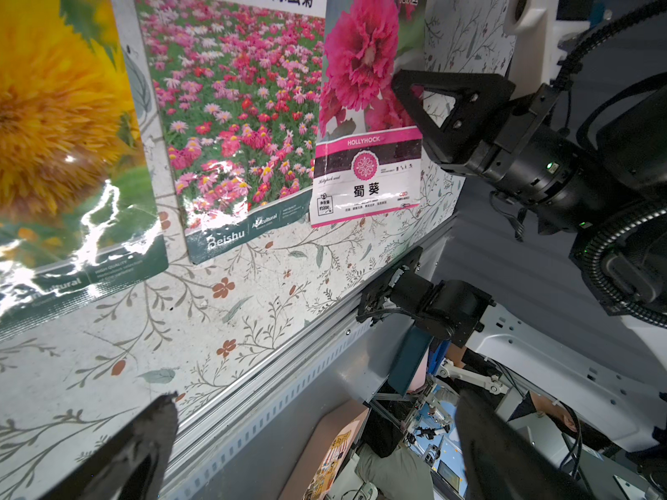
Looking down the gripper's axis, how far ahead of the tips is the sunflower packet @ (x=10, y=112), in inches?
1.8 in.

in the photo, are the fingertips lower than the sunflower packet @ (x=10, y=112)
Yes.

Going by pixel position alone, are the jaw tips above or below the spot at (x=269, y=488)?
Above.

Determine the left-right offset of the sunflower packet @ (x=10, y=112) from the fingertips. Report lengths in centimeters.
10.6 cm left.

